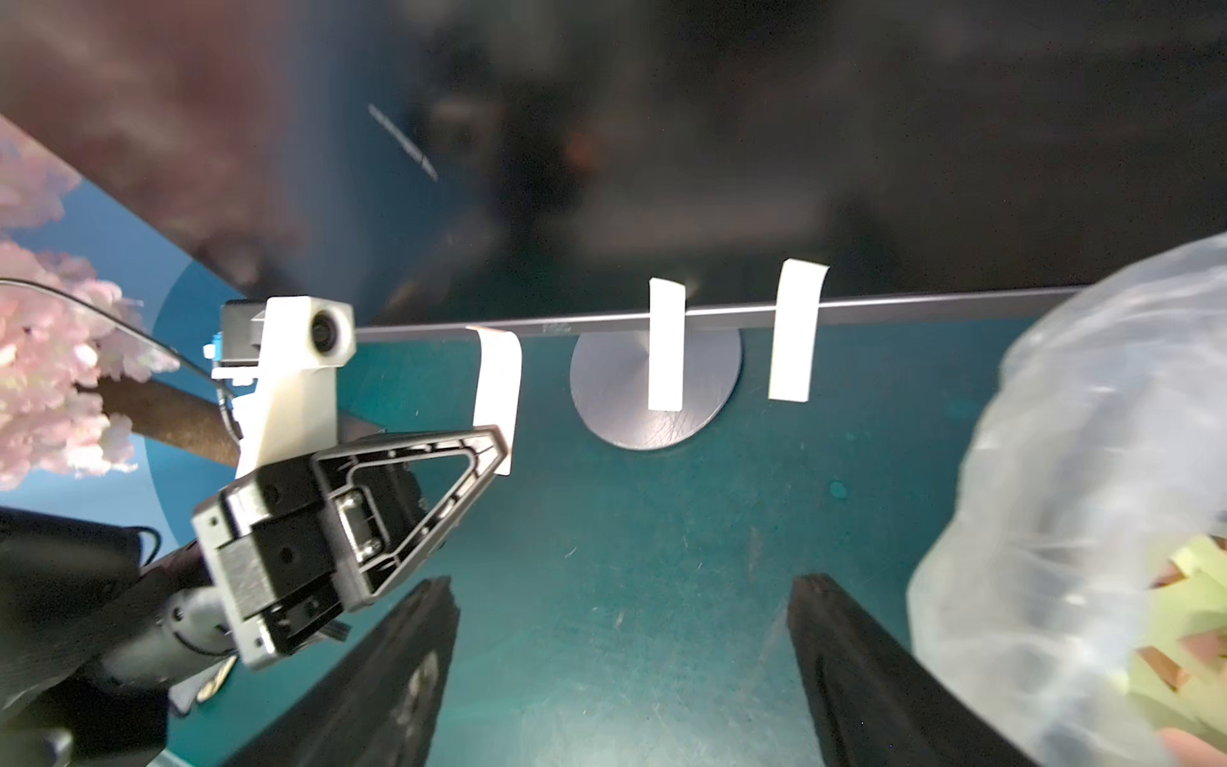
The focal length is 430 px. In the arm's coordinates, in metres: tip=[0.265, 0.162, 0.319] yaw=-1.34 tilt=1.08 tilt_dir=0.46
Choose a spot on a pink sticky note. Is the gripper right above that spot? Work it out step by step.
Pink sticky note: at (497, 379)
Going straight down, the gripper lands at: (763, 646)
Offset right in the picture ≈ -0.082 m
Offset up in the picture ≈ 0.099 m
Picture right, in the arm's axes = (cos(yaw), sin(yaw)) = (cos(-1.34), sin(-1.34)) = (0.229, -0.973)
Picture up, in the arm's axes = (-sin(yaw), cos(yaw)) = (0.973, 0.229)
Move = offset right × picture right + offset up × picture up = -0.082 × (0.229, -0.973) + 0.099 × (0.973, 0.229) = (0.078, 0.102) m
New position = tip + move = (0.265, 0.162) + (0.078, 0.102) = (0.343, 0.264) m
Distance to move = √(0.078² + 0.102²) = 0.128 m
Lined up (within 0.02 m)? 0.128 ≥ 0.02, so no
